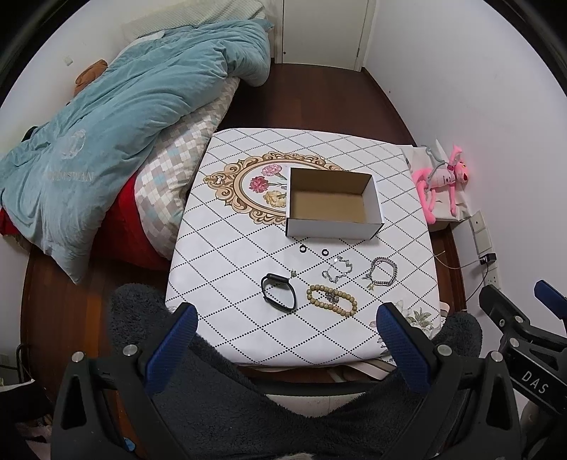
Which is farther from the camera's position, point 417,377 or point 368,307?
point 368,307

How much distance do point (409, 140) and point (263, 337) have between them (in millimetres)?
1485

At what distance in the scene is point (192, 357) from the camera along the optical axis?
0.924 ft

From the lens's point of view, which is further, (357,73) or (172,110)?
(357,73)

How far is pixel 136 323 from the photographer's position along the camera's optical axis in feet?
0.911

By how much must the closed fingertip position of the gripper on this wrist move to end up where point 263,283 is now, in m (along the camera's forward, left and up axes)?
(0.259, 0.040, -0.045)

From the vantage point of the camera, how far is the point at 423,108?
37.55 inches

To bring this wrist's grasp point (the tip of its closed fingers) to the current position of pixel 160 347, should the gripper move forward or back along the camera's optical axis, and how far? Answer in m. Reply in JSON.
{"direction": "back", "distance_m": 0.061}

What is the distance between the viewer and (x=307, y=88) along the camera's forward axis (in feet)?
4.863

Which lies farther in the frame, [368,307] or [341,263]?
[341,263]

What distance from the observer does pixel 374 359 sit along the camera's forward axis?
386 millimetres

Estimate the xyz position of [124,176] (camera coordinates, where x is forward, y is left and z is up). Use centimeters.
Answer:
(39.1, 37.9, 15.1)

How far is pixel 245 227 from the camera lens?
43.5 cm

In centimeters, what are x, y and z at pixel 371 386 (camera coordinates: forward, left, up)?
(34.0, -17.2, -29.4)

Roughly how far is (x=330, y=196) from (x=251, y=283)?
0.253 m

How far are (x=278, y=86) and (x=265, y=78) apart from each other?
56.2 centimetres

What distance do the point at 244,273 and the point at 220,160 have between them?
1.000ft

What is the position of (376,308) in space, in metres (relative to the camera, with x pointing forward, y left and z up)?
(0.374, -0.172, -0.129)

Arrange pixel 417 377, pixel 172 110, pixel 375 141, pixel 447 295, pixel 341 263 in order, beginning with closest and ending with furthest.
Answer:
1. pixel 417 377
2. pixel 341 263
3. pixel 172 110
4. pixel 375 141
5. pixel 447 295

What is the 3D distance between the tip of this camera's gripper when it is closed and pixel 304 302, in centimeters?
26.1

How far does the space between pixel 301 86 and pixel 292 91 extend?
135 mm

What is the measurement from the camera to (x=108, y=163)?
34.6 cm

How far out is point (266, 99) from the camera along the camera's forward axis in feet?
4.521

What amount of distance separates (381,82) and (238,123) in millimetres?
1361

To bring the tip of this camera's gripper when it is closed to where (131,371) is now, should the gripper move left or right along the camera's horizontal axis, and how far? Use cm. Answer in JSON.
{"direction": "left", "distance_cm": 5.5}

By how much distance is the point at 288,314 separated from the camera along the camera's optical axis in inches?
14.47

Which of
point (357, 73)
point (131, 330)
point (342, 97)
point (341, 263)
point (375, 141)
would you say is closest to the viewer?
point (131, 330)
